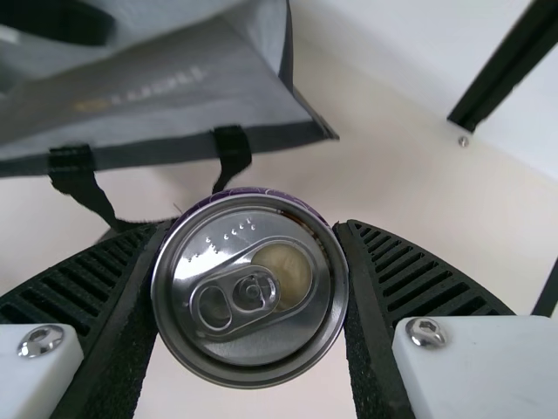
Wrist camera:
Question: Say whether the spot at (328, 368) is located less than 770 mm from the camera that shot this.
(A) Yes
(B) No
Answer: (A)

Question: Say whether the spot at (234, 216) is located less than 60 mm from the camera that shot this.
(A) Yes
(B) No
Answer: (B)

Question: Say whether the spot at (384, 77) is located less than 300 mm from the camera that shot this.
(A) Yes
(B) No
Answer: (B)

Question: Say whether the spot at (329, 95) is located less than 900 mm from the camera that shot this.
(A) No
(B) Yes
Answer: (B)

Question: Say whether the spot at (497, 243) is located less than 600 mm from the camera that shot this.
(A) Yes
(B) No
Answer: (A)

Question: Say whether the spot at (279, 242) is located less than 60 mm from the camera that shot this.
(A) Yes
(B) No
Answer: (B)

